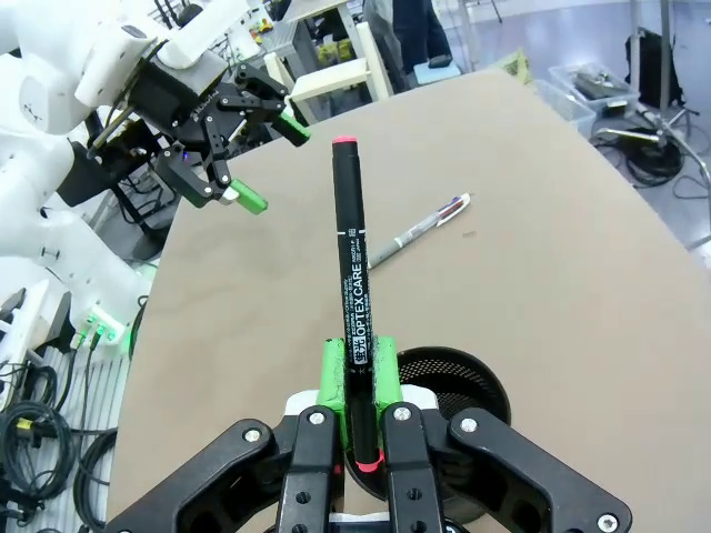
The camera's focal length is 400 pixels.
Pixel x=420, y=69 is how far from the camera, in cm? 168.6 centimeters
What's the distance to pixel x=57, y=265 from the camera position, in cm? 54.2 centimeters
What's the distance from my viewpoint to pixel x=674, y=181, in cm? 131.6 centimeters
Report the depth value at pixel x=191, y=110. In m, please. 0.296 meters
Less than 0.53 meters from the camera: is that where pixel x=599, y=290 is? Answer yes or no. yes
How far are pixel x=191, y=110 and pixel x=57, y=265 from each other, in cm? 45.6 centimeters
